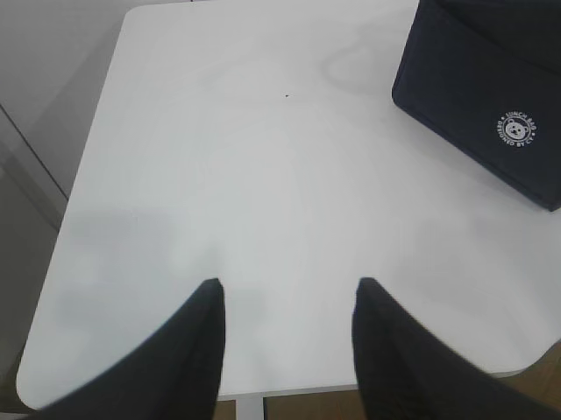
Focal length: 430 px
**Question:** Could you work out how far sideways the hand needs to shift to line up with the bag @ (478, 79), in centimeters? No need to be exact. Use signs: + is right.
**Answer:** 16

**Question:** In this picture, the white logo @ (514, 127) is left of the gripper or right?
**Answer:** right

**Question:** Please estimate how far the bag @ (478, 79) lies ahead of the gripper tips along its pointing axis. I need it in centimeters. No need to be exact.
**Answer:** 27

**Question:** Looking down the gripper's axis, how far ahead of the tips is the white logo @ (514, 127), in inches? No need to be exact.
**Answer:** 10

